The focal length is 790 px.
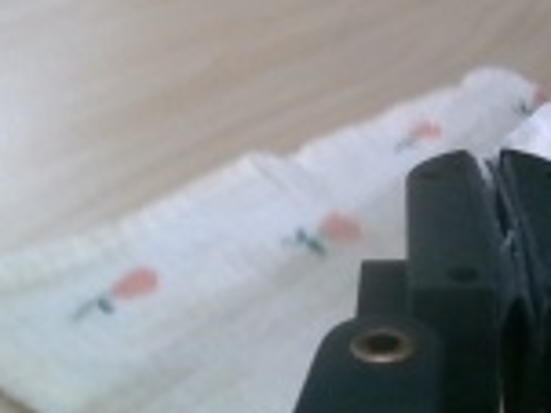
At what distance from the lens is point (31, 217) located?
31.0 centimetres

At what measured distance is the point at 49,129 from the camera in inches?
13.80

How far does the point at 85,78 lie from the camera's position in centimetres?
38.1

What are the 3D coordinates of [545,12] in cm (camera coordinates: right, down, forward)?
(16.8, -12.1, 47.0)

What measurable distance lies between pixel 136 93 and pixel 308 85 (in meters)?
0.08

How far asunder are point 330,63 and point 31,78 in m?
0.14

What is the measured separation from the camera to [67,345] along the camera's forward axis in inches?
10.49

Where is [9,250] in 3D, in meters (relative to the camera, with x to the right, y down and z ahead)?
(-0.091, 0.015, 0.297)

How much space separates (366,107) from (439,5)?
127mm

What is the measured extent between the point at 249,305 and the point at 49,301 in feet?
0.21

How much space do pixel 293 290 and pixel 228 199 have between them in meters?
0.05

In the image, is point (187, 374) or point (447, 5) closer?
point (187, 374)

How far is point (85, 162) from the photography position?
0.34 meters

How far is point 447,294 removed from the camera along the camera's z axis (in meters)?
0.08

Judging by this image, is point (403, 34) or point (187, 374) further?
point (403, 34)

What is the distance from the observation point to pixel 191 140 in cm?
35.0

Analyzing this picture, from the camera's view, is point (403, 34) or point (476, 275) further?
point (403, 34)

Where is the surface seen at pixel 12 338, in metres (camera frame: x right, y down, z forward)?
(-0.080, 0.041, 0.267)

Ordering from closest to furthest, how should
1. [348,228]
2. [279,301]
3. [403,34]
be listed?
1. [279,301]
2. [348,228]
3. [403,34]

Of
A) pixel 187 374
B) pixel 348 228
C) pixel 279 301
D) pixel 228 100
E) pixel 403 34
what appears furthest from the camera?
pixel 403 34

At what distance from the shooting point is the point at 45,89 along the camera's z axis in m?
0.37

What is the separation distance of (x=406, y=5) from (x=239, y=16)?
10.1 cm

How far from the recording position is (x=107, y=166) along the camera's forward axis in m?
0.33
